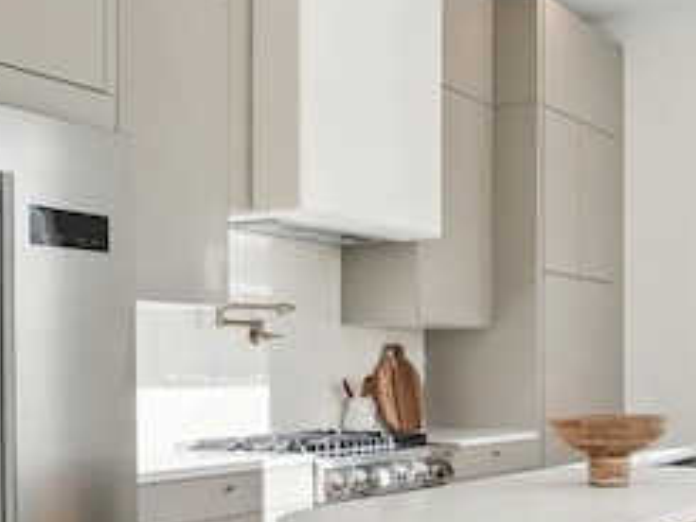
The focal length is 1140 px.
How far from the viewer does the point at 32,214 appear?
2.60 meters

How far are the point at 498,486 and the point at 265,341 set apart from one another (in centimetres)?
193

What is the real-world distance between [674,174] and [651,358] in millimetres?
889

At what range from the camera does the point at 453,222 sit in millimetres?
4560

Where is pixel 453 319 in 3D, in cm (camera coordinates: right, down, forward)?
(42, 23, 453)

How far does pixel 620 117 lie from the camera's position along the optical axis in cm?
547

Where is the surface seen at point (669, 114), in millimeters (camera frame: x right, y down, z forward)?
(1533, -706, 5344)

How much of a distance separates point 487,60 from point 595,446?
2.91 m

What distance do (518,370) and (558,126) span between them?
1.08m

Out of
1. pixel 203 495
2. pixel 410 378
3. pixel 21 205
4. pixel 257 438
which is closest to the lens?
pixel 21 205

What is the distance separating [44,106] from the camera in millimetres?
2794

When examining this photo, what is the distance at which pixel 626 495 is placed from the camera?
210 cm

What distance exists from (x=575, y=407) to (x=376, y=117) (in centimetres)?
179

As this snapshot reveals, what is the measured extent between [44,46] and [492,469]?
7.60 feet

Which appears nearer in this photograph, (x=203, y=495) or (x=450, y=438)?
(x=203, y=495)

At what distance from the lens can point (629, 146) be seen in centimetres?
546

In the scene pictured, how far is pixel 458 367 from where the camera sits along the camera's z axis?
4.86 m

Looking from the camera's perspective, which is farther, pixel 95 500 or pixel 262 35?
pixel 262 35

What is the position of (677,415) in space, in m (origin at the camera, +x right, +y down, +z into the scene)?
(1.54, 0.72, 5.13)

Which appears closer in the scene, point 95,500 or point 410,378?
point 95,500

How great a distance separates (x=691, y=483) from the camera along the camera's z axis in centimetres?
225

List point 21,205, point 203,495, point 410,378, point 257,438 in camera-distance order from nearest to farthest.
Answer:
point 21,205 → point 203,495 → point 257,438 → point 410,378

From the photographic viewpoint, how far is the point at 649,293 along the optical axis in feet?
17.4
